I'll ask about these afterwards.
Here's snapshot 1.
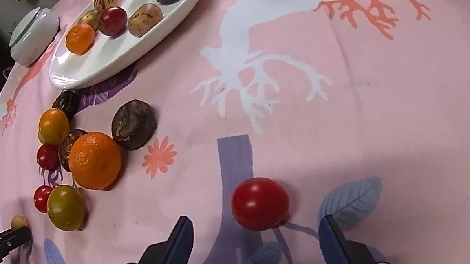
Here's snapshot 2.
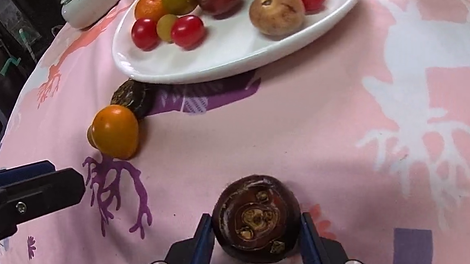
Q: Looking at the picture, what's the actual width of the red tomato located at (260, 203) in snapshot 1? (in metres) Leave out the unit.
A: 0.034
